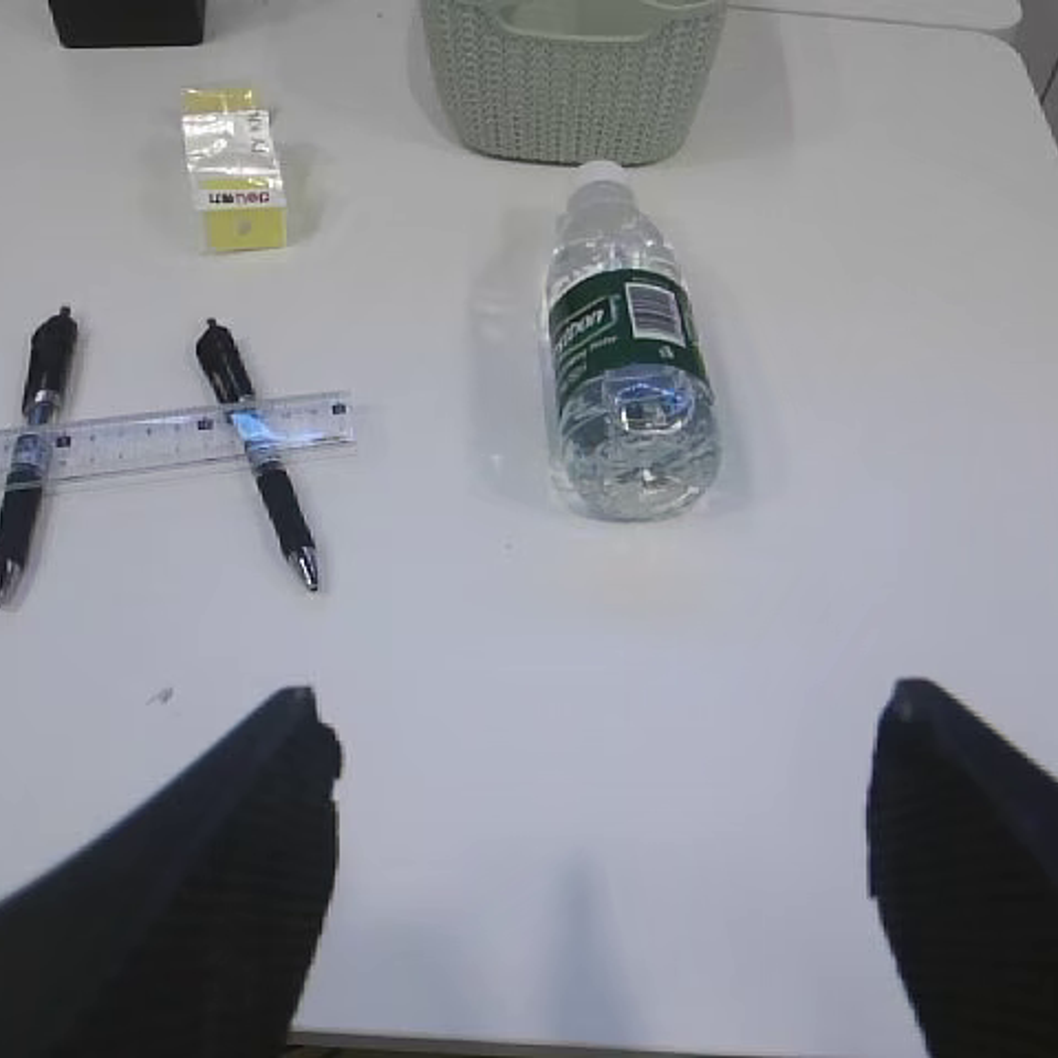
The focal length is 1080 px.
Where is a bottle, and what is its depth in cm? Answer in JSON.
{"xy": [627, 355], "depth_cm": 39.2}
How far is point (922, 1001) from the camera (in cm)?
10.4
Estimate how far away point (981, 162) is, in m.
0.59
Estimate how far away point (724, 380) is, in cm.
47.1
